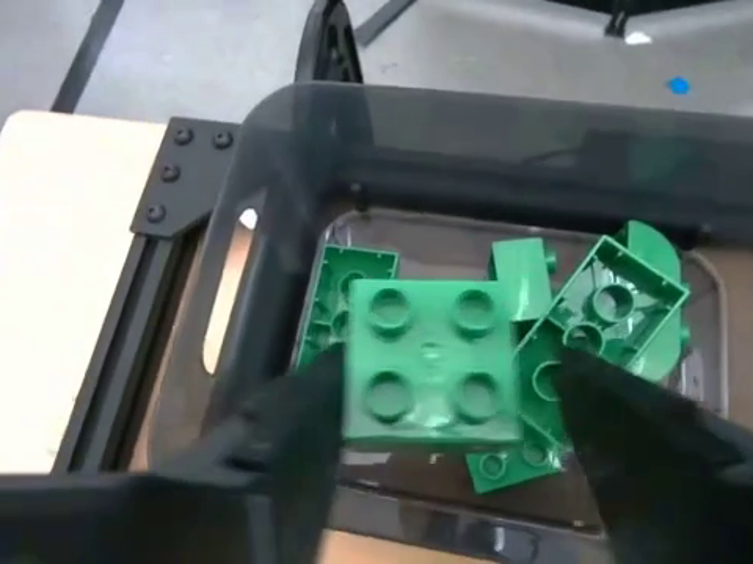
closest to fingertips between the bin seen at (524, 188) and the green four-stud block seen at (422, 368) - The green four-stud block
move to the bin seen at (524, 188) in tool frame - Right by 3.8 cm, up by 2.3 cm, forward by 10.7 cm
